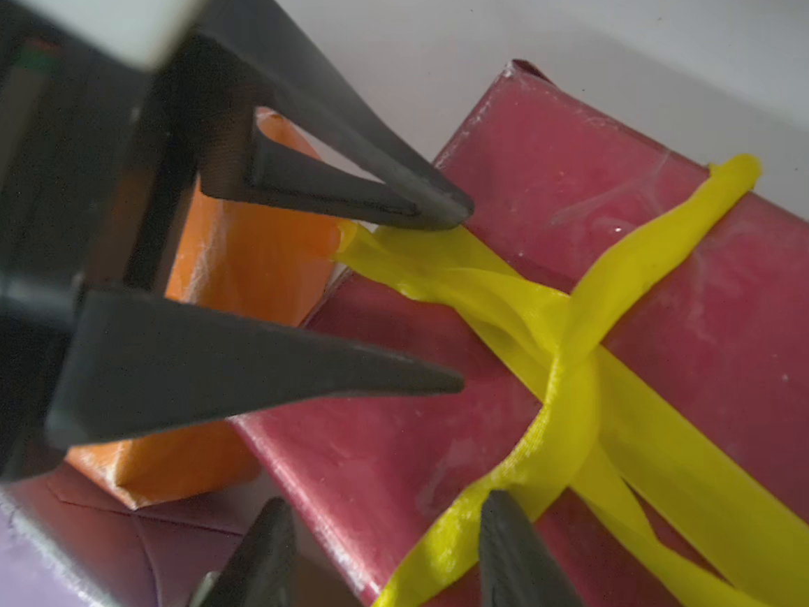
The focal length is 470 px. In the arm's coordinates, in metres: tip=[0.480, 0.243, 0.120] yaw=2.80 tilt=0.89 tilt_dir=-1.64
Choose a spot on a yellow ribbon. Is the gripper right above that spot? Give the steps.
Yellow ribbon: at (605, 441)
Where the gripper would land: (374, 505)
Offset right in the picture ≈ 0.053 m
Offset up in the picture ≈ 0.014 m
Picture right, in the arm's axes = (cos(yaw), sin(yaw)) = (cos(2.80), sin(2.80)) = (-0.942, 0.335)
Picture up, in the arm's axes = (-sin(yaw), cos(yaw)) = (-0.335, -0.942)
Move = offset right × picture right + offset up × picture up = 0.053 × (-0.942, 0.335) + 0.014 × (-0.335, -0.942) = (-0.055, 0.005) m
Goal = tip + move = (0.480, 0.243) + (-0.055, 0.005) = (0.425, 0.248) m
Length of the move = √((-0.055)² + 0.005²) = 0.055 m
Lined up (within 0.02 m)? 0.055 ≥ 0.02, so no
